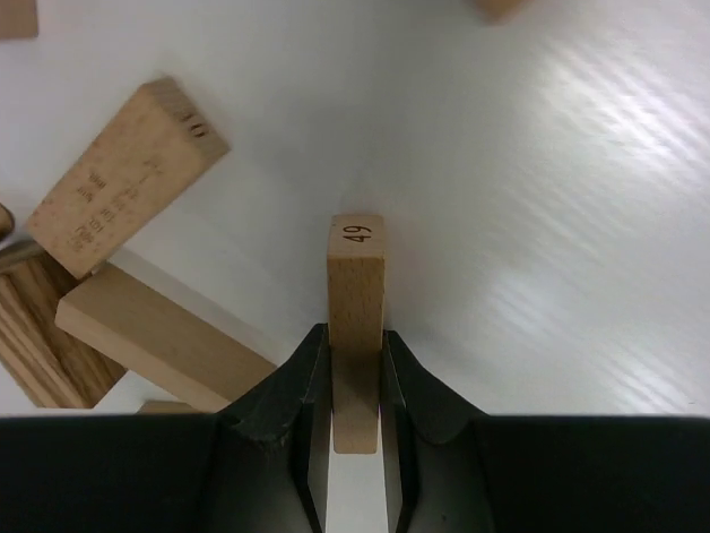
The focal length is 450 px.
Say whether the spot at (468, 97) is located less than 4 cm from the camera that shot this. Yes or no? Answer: no
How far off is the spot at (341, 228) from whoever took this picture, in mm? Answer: roughly 122 mm
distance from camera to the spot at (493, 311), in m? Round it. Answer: roughly 0.14 m
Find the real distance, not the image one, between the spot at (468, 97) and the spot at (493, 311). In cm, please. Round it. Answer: roughly 6 cm
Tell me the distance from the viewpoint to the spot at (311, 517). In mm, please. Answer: roughly 73 mm
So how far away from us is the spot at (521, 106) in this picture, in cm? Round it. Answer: roughly 11 cm
